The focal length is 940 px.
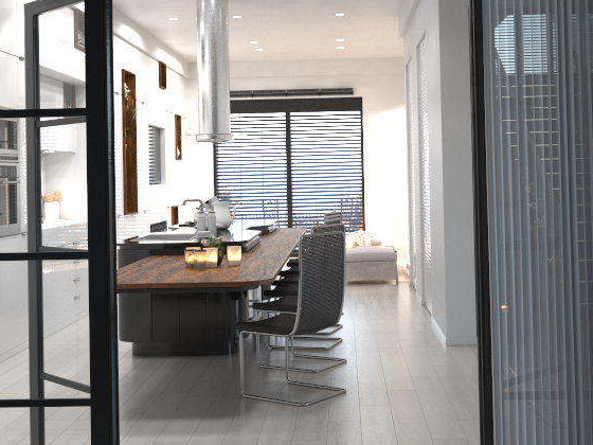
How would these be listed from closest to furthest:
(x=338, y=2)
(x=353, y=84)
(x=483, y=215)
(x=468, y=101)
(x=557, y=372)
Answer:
(x=557, y=372)
(x=483, y=215)
(x=468, y=101)
(x=338, y=2)
(x=353, y=84)

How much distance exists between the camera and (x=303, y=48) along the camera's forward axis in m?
14.3

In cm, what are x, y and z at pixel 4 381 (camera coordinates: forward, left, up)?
(344, 104, -57)

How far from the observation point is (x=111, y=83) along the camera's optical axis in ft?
11.0

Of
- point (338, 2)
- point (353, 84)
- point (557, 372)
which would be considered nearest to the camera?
point (557, 372)

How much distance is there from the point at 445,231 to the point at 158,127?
23.5ft

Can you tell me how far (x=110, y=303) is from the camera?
3379 millimetres

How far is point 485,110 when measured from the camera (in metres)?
3.04

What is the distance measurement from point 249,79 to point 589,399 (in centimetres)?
1326

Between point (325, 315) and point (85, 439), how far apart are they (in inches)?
104

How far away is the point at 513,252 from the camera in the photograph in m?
3.05

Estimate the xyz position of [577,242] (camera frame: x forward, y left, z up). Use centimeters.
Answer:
(304, -91, -6)

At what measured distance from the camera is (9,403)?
3432 mm

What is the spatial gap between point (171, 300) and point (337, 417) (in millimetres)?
2222

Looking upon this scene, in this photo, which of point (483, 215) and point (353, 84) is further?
point (353, 84)

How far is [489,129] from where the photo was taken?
3.04m

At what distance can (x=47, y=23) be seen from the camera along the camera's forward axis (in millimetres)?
3364

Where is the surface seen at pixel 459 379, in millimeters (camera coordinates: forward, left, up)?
(6274, -1076, -1036)

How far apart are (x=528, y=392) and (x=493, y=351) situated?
0.57ft

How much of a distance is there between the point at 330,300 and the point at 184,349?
188 cm

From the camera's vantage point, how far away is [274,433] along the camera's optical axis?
509 cm

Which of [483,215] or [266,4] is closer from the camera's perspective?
[483,215]

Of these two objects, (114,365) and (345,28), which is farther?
(345,28)
